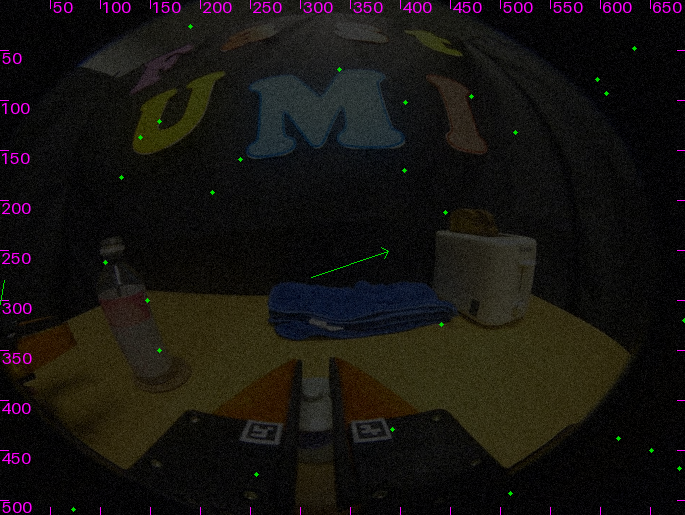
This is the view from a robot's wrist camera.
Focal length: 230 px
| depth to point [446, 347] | 0.294 m. |
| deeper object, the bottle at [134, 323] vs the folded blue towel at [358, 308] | The folded blue towel. |
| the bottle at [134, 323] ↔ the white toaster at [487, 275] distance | 0.486 m. |
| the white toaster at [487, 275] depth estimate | 0.325 m. |
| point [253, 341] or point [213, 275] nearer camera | Point [253, 341]. |
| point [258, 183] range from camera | 0.493 m. |
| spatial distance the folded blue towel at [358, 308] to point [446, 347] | 0.178 m. |
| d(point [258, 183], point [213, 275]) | 0.299 m. |
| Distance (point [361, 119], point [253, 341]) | 0.587 m. |
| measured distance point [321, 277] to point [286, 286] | 0.109 m. |
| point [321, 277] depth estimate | 0.552 m. |
